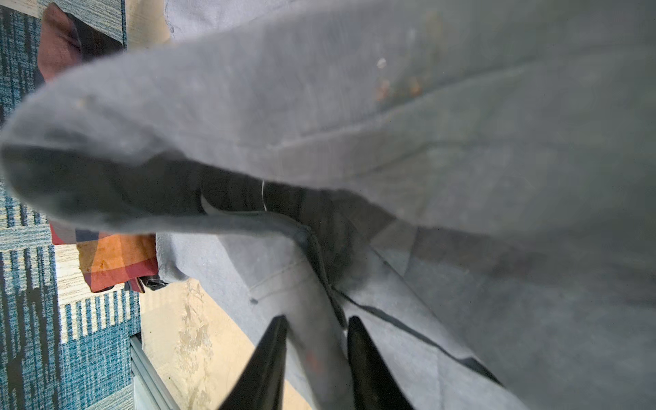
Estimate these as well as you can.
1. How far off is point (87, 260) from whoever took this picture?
26.1 cm
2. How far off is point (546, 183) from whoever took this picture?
7.6 cm
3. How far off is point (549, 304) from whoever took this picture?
8.0 cm
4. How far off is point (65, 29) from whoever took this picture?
23.2 cm
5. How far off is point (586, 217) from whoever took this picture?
7.3 cm
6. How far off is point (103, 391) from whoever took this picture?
47.7 cm
